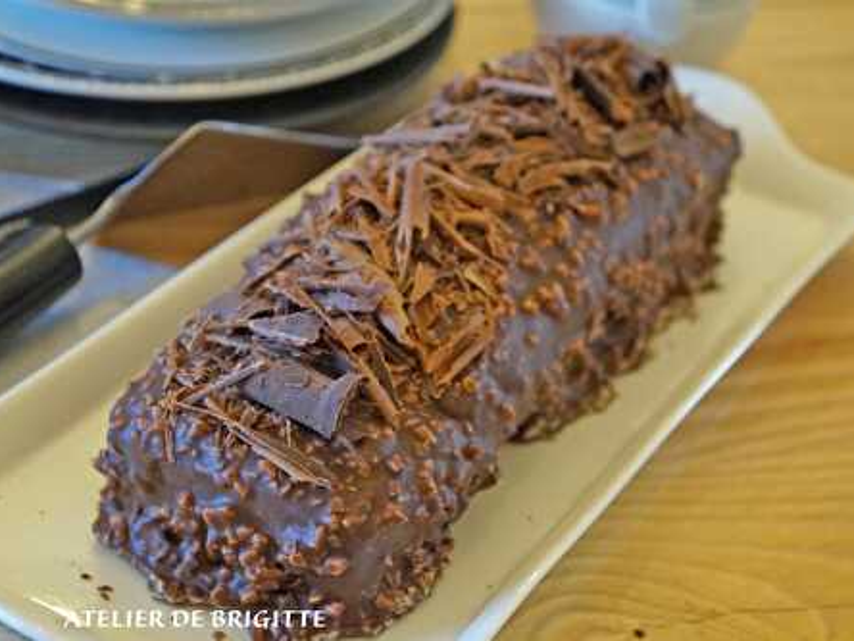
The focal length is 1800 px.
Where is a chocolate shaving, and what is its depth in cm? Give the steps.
Location: (268, 447)
Endpoints: (175, 403), (331, 486)
Apparent size = sqrt((331 - 175)^2 + (486 - 403)^2) = 177 px
True size: about 4.4 cm
Depth = focal length * true size / apparent size = 1800 * 4.4 / 177 = 44.7 cm
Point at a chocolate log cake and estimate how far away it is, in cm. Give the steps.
Location: (418, 333)
Endpoints: (152, 582), (683, 97)
Apparent size = sqrt((683 - 152)^2 + (582 - 97)^2) = 719 px
True size: about 19.6 cm
Depth = focal length * true size / apparent size = 1800 * 19.6 / 719 = 49.1 cm
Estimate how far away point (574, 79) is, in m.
0.583
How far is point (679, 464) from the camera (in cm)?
53.8
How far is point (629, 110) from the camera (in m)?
0.577
